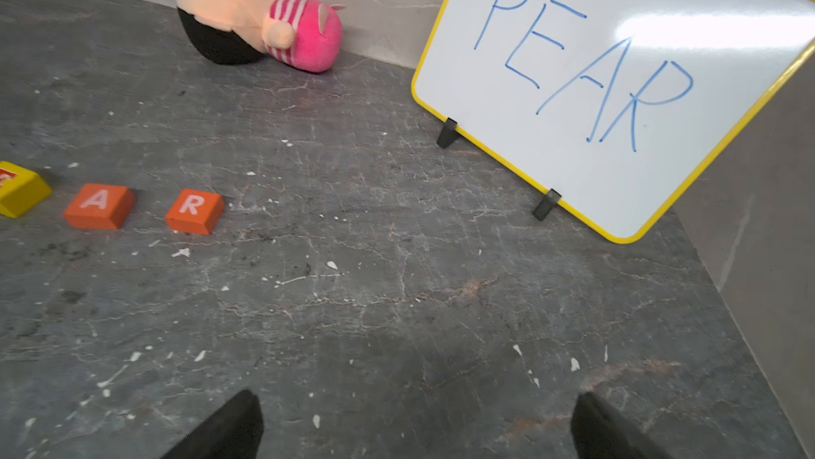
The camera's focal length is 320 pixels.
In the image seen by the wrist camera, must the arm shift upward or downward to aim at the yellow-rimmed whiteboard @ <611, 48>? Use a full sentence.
In the camera picture, the jaws need to travel toward the yellow-rimmed whiteboard @ <611, 48> by going up.
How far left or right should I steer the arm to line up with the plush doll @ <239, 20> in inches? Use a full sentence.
The left-right offset of the plush doll @ <239, 20> with respect to the end effector is 8.0 in to the left.
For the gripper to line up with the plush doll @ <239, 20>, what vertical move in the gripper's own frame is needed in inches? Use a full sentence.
The gripper's vertical error to the plush doll @ <239, 20>, expressed in its own frame, is 4.4 in up.
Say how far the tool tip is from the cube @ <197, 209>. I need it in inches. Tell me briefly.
The cube @ <197, 209> sits 9.7 in from the gripper's fingertips.
